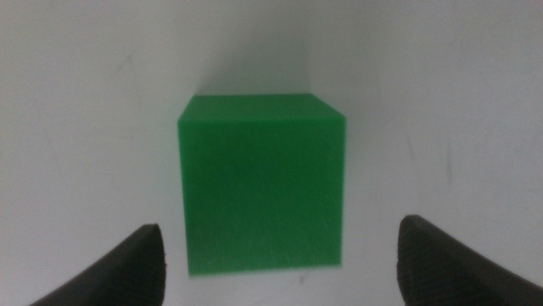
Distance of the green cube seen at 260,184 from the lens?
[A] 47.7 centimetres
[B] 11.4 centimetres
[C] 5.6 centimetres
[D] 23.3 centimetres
B
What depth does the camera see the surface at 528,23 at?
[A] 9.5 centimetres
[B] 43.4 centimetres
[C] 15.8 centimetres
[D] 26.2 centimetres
C
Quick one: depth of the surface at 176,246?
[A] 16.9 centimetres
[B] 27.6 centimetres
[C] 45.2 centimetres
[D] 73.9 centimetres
A
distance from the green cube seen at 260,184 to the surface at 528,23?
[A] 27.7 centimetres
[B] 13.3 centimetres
B
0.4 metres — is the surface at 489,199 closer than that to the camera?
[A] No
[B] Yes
B
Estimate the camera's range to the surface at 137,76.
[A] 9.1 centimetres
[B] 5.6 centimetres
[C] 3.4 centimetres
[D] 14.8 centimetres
D
